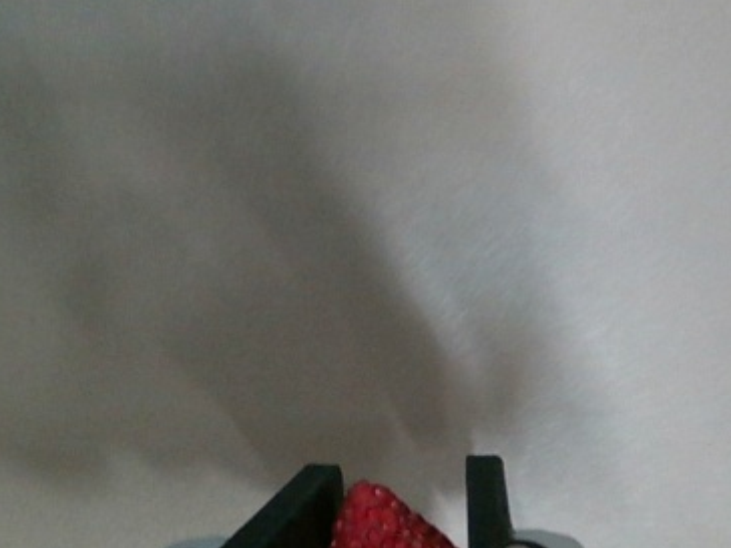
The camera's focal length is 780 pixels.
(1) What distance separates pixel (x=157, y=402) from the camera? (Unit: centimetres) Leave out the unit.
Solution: 16.2
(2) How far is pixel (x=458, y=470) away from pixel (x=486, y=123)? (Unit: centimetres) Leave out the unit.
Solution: 7.3
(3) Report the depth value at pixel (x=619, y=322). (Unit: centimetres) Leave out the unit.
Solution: 16.2
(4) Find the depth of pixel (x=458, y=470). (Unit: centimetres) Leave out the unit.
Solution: 16.6
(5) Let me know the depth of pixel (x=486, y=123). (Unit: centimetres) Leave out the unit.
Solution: 15.5
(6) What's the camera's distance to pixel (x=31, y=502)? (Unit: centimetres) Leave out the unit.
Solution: 16.5
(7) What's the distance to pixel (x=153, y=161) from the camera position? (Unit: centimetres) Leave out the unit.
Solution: 15.5
